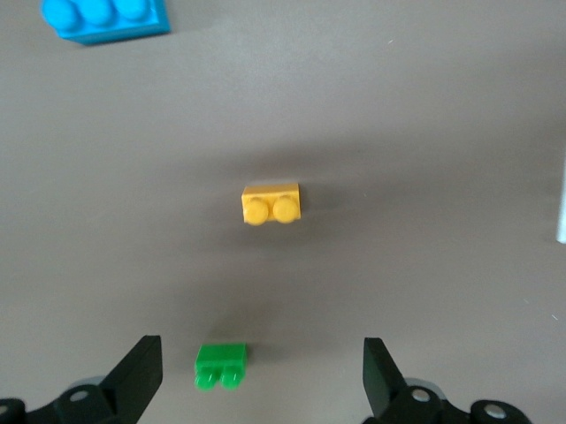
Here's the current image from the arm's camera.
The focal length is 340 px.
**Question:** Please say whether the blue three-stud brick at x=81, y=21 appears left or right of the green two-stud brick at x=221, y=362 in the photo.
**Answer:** left

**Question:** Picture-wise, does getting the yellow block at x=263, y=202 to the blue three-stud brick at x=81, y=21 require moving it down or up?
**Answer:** up

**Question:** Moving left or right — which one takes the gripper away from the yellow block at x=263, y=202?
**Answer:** right

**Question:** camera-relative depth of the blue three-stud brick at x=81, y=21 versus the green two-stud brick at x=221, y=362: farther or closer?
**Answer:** closer

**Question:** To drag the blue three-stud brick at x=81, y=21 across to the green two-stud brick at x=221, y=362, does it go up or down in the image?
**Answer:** down

